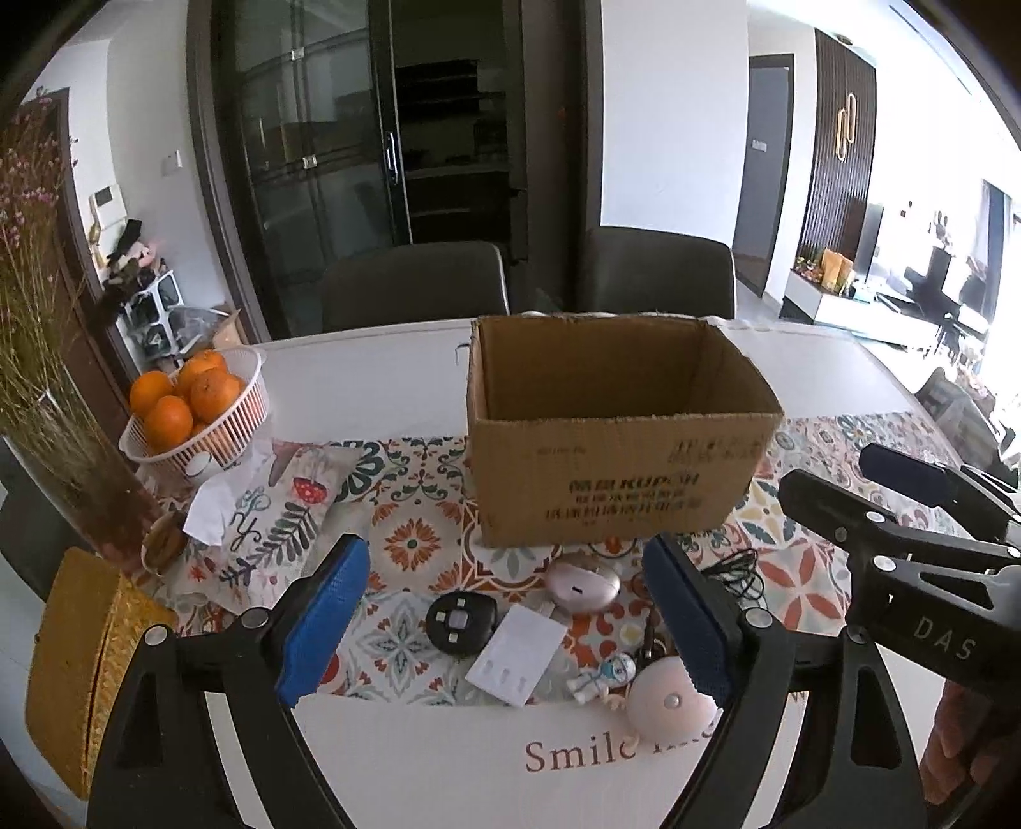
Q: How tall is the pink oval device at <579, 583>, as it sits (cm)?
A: 3 centimeters
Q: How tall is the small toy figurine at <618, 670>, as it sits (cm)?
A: 3 centimeters
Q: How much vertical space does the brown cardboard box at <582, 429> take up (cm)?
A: 16 centimeters
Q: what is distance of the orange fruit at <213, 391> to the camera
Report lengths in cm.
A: 38 centimeters
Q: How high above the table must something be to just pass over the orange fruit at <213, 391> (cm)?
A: 12 centimeters
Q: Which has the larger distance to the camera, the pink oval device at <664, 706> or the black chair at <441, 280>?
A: the black chair
